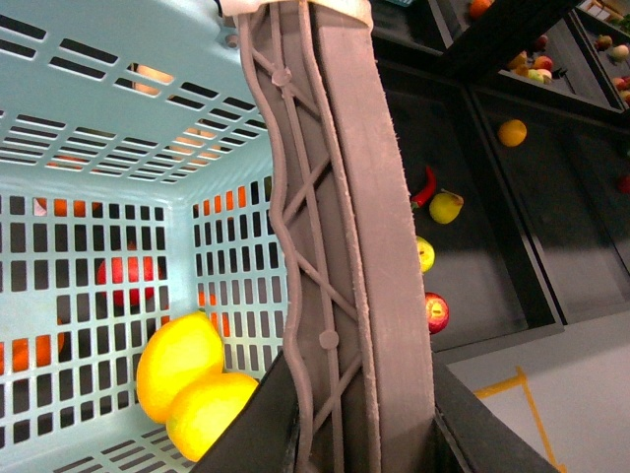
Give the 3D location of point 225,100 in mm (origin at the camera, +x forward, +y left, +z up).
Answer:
(225, 51, 81)

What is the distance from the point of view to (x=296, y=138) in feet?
0.25

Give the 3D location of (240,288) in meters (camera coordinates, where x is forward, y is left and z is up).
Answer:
(0.317, 0.060, -0.039)

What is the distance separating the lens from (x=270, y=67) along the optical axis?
0.265ft

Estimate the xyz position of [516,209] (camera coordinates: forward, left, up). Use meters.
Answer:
(1.025, -0.529, 0.081)

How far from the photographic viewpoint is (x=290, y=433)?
0.212 feet

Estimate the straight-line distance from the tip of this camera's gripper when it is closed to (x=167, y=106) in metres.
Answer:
0.17

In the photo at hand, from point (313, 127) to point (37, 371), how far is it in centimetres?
29.1

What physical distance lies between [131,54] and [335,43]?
12.2 cm

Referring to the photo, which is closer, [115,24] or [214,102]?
[115,24]

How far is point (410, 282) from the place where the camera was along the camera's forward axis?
0.07 m

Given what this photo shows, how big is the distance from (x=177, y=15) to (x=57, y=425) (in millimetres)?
280

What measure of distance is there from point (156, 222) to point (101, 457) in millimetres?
184

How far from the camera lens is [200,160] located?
1.024 feet

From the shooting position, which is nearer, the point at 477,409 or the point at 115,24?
the point at 477,409

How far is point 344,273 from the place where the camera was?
0.07 metres

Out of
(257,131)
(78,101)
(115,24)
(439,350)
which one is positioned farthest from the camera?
(439,350)

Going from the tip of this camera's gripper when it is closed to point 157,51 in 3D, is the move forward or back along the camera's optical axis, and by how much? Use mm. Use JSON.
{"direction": "forward", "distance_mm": 59}

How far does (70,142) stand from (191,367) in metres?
0.17

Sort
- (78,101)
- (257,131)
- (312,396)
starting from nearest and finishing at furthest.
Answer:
(312,396) → (78,101) → (257,131)

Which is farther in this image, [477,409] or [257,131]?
[257,131]

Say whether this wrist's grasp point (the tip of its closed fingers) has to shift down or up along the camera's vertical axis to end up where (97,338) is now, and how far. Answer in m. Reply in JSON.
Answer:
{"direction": "down", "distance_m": 0.054}

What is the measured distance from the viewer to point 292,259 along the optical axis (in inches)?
2.90

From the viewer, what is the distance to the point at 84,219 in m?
0.30

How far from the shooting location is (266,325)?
32.6cm

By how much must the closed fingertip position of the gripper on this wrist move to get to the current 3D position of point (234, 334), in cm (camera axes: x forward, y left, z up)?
(22.6, 7.5, -5.7)

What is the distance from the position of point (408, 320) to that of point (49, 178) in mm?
304
